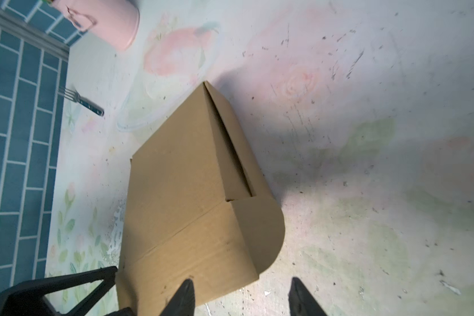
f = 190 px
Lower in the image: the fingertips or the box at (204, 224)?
the fingertips
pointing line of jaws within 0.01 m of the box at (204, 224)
no
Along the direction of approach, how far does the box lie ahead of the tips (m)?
0.050 m
